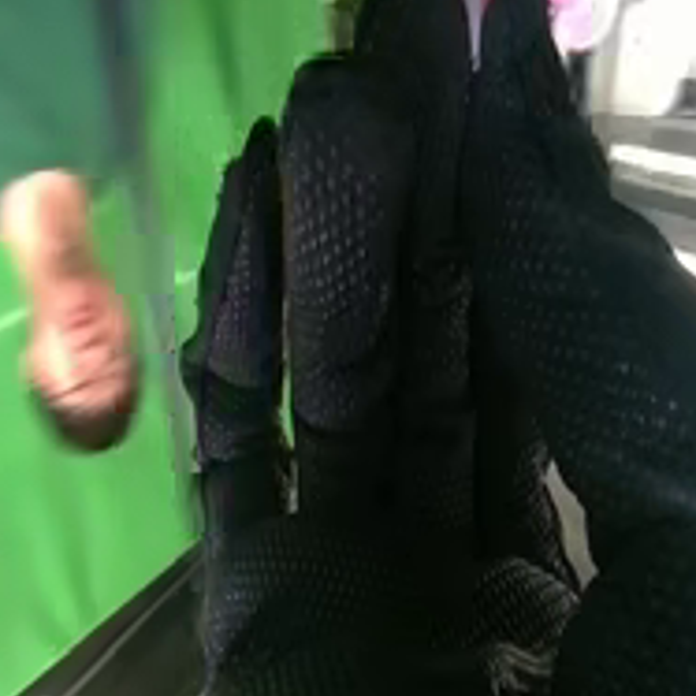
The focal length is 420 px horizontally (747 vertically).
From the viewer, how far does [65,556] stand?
1180mm

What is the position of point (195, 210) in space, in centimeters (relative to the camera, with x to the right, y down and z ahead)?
(-45.8, -23.3, 127.3)

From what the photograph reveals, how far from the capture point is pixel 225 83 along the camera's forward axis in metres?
1.246

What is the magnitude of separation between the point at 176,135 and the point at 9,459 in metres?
0.622

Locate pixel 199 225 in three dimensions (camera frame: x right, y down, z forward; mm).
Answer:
(-454, -211, 1293)

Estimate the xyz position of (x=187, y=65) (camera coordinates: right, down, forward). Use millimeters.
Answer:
(-443, -441, 1170)

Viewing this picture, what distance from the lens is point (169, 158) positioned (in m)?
1.195

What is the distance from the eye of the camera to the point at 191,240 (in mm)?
1287

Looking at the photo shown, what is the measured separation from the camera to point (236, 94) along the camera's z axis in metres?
1.275

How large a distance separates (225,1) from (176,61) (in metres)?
0.169

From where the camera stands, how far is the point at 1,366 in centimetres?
100.9

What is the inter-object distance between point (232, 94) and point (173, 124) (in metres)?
0.183

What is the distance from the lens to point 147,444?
1.358 metres

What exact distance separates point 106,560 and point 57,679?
4.033 feet

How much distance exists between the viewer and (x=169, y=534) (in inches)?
57.89

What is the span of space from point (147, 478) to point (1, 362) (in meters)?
0.456

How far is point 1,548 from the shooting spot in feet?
3.470
